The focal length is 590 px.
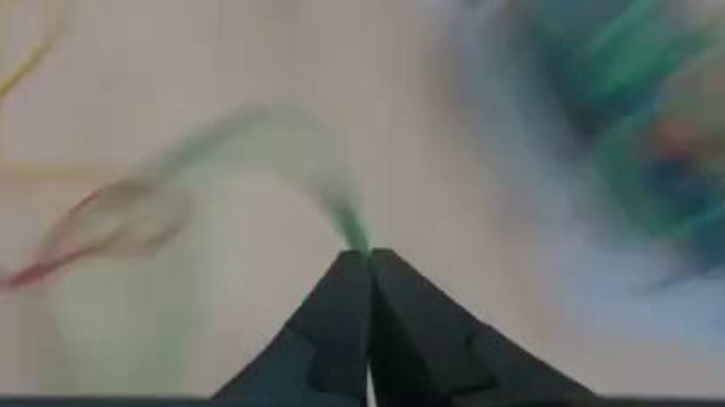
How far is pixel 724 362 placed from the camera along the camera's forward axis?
0.236m

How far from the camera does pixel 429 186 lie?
0.244m

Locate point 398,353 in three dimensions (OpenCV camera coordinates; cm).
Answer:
(0.5, 2.0, 8.0)

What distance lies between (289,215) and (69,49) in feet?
0.401

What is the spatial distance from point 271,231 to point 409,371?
161mm

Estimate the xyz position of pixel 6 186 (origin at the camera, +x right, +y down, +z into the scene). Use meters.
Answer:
(-0.144, -0.007, 0.223)

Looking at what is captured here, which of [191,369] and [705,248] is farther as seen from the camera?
[705,248]

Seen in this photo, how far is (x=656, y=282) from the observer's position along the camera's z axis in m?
0.240

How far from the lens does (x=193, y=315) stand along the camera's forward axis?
0.218m

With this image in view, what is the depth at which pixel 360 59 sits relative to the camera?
258 millimetres

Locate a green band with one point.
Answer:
(266, 142)

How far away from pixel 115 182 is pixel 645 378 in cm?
21.7

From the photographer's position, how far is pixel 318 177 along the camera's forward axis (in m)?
0.240

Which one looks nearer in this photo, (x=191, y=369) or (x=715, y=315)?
(x=191, y=369)

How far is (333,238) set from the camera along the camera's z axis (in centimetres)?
23.3

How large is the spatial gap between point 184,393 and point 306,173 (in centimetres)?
9.6

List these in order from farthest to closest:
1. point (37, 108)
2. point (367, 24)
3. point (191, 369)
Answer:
point (367, 24) → point (37, 108) → point (191, 369)

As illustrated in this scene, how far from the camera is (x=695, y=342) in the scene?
23.6 cm
